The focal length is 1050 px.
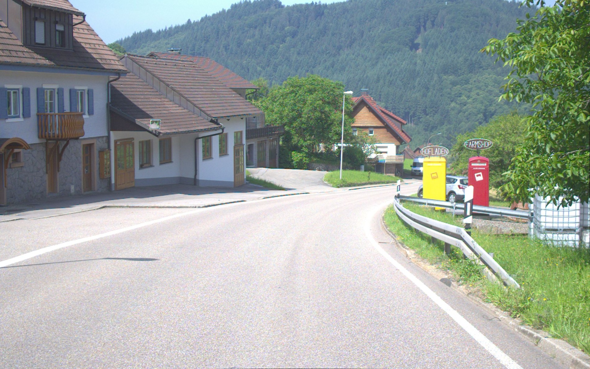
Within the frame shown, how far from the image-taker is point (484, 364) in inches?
332

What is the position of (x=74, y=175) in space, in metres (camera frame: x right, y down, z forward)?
(-9.89, -0.22, 47.62)

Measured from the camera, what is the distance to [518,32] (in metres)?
14.3

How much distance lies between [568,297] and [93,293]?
17.9ft

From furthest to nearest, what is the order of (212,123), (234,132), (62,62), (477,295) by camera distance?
(234,132)
(212,123)
(62,62)
(477,295)

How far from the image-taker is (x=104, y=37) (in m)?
52.7

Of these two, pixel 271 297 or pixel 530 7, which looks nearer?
pixel 271 297

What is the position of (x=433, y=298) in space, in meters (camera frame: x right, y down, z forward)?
(1.70, 1.41, 12.72)

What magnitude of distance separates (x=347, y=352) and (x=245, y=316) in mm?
2192

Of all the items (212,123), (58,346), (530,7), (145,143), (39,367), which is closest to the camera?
(39,367)

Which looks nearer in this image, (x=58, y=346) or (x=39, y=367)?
(x=39, y=367)

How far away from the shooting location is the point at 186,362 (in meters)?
8.25

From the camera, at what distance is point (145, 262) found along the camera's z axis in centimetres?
1660

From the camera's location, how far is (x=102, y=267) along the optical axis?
51.7ft

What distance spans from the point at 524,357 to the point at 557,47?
5609 mm

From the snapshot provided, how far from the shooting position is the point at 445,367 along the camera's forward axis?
27.3 ft

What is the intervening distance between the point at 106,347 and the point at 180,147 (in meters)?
54.9

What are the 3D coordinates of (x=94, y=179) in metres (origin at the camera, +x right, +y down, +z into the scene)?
(-9.53, -0.07, 50.62)

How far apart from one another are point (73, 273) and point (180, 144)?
160 ft

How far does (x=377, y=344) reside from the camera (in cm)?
922

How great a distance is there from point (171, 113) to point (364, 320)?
47.3 m

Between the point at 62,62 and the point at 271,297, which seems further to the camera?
the point at 62,62

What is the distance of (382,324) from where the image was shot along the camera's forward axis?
10518 mm
